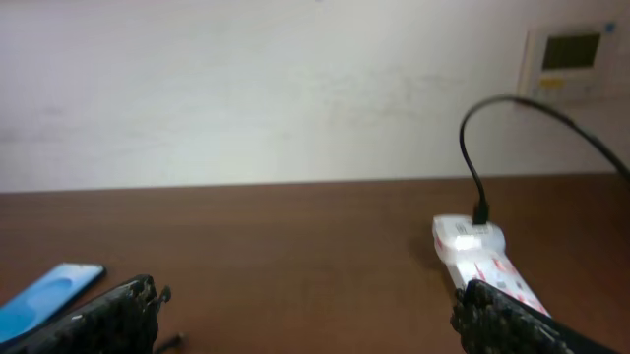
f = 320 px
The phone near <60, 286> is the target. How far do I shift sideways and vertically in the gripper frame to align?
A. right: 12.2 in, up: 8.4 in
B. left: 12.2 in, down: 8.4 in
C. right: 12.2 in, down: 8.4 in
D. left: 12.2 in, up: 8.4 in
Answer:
B
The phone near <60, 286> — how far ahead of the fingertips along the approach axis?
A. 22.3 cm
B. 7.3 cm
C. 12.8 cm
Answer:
A
